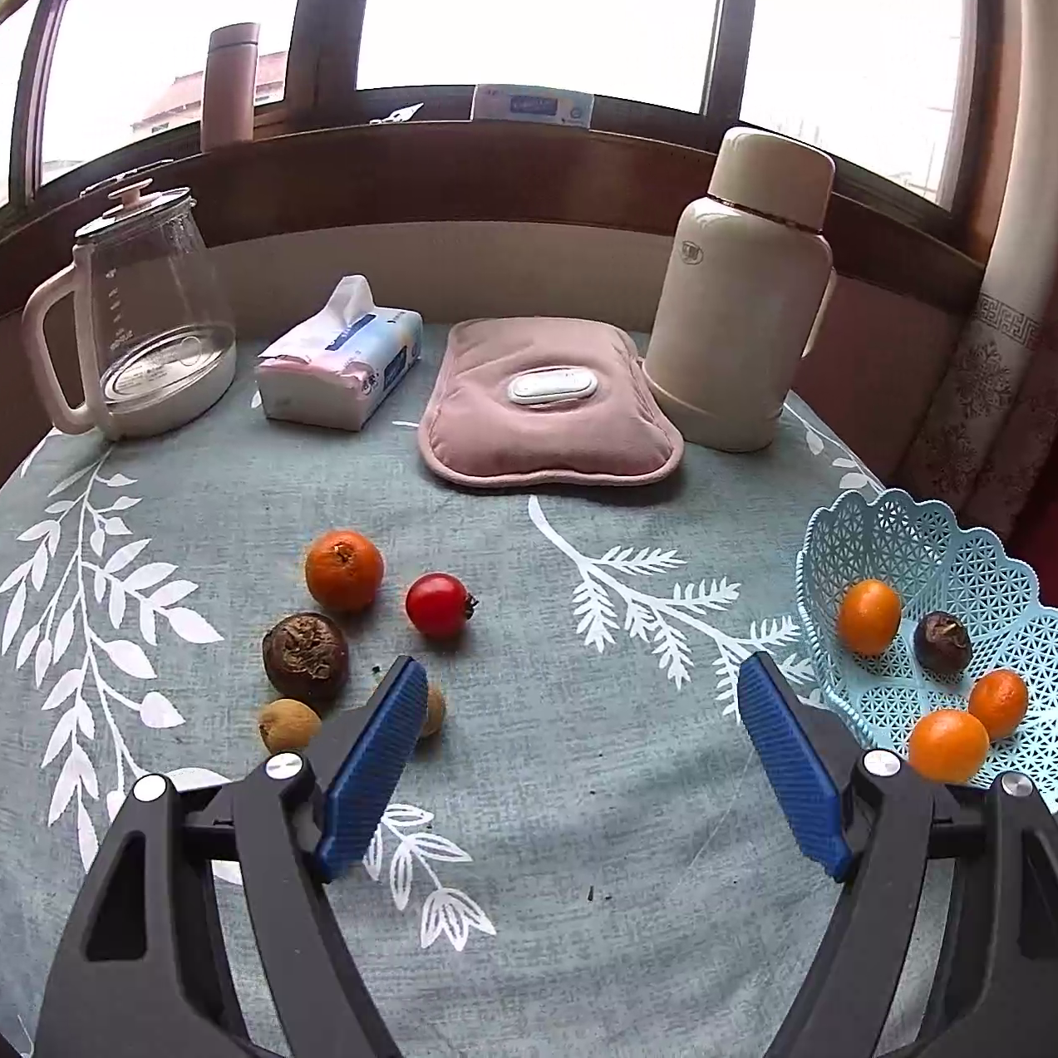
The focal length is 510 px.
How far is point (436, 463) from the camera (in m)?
0.302
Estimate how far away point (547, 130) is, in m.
0.414
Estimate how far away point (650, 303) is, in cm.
57.6
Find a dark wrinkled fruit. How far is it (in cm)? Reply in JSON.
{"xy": [306, 656], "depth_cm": 18.6}
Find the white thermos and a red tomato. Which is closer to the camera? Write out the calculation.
White thermos: pixel (742, 293), depth ≈ 31.5 cm
Red tomato: pixel (439, 604), depth ≈ 21.8 cm
Comparison: 21.8 < 31.5
Closer to the camera: red tomato
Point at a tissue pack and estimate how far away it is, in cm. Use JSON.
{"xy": [342, 356], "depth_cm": 31.9}
